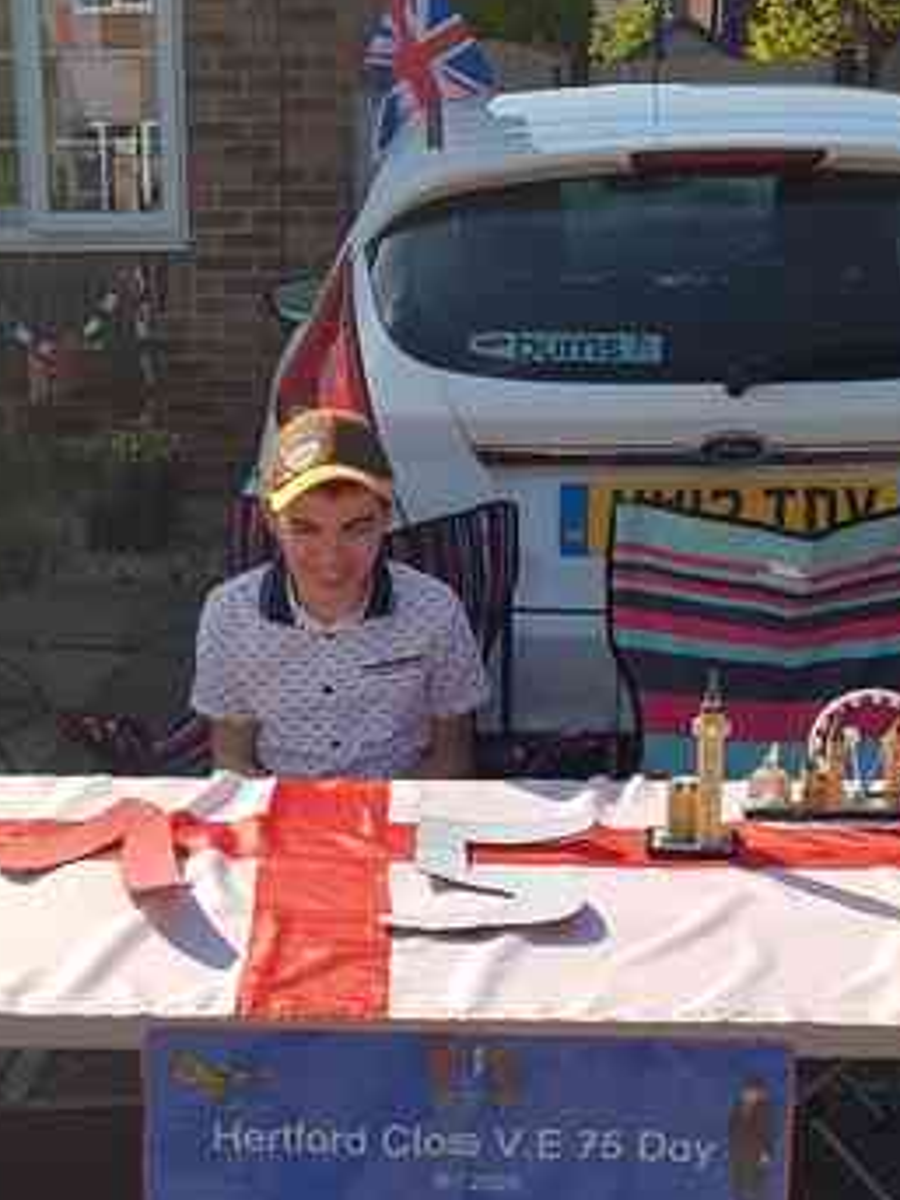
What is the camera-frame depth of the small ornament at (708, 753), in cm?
337.5
